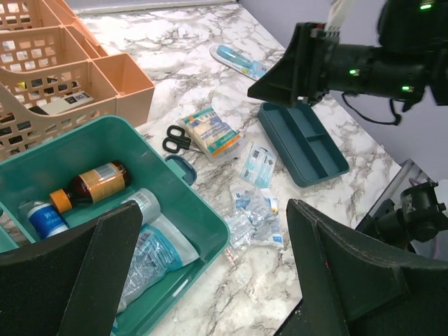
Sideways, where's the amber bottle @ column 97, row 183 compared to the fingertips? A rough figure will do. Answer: Left by 17 cm
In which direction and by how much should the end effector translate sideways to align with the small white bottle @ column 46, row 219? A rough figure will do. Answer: Left by 21 cm
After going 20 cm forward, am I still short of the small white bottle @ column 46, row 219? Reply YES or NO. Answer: NO
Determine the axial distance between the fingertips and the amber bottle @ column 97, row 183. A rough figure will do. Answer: Approximately 14 cm
